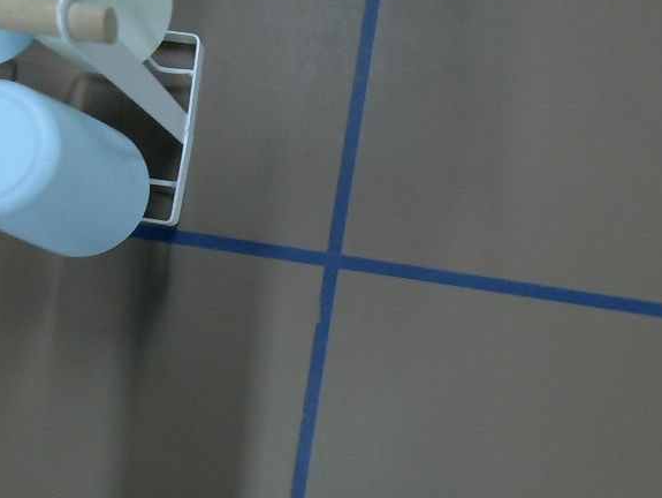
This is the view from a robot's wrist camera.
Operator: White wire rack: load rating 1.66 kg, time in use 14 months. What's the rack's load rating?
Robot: The rack's load rating is 1.66 kg.
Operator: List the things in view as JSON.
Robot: ["light blue cups", "white wire rack", "wooden rod", "blue lines", "grey surface"]
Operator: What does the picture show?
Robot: A grey surface crossed by two blue lines, with light blue cups and a white wire rack at the upper left.
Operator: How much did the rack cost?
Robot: Can't tell from the photo.
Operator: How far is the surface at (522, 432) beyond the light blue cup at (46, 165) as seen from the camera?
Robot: 154 millimeters.
